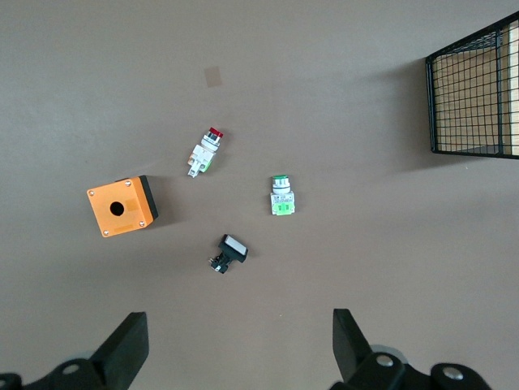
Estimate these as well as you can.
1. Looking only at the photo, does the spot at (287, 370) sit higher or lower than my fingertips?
Lower
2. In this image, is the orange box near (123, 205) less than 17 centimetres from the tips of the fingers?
No
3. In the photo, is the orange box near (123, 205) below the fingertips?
No
